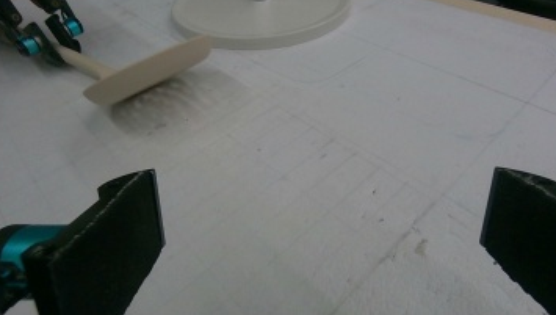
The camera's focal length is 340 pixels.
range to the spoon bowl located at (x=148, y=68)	26 centimeters
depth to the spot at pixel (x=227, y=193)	21 centimeters
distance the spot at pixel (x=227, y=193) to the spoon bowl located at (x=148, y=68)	12 centimeters
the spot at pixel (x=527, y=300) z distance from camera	15 centimeters
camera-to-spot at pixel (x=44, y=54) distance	33 centimeters
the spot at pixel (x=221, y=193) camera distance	21 centimeters
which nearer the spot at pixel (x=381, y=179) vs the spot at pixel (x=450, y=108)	the spot at pixel (x=381, y=179)
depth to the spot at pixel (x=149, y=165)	23 centimeters
